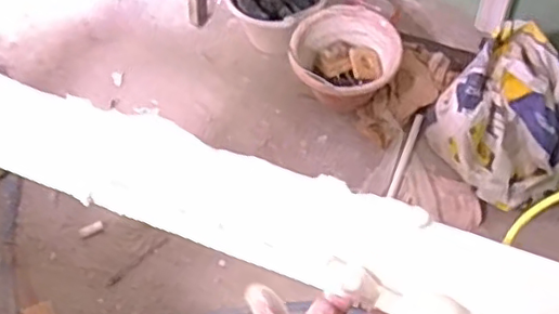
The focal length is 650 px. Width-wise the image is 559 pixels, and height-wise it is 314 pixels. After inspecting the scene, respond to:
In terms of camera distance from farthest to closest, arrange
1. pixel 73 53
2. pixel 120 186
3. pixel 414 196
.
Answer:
pixel 73 53, pixel 414 196, pixel 120 186

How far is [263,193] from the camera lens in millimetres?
442

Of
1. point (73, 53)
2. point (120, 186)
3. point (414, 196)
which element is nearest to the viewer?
point (120, 186)

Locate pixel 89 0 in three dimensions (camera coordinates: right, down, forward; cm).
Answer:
(-56.6, -45.9, 205.9)

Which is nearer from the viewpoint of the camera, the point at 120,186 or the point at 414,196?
the point at 120,186

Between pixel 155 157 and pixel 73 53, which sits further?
pixel 73 53

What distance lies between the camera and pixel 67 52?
1834mm

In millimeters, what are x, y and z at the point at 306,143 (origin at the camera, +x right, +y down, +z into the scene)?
(67, -29, 1600)

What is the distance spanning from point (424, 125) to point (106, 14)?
943 mm

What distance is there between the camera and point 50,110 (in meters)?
0.513

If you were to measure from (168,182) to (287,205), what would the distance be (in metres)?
0.089

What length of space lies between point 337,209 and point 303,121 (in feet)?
3.946

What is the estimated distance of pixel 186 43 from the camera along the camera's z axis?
181.1 centimetres

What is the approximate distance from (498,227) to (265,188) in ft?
3.745

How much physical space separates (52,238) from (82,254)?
0.089m

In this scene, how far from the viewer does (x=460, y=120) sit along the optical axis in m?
1.415

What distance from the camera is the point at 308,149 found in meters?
1.595

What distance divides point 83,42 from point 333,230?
1584 mm

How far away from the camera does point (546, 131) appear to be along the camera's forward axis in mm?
1342

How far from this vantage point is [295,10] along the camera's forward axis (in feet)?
5.442

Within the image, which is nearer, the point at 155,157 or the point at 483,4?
the point at 155,157

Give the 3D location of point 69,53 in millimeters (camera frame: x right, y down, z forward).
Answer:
(-560, -269, 1828)

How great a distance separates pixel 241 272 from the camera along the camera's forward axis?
1483 millimetres
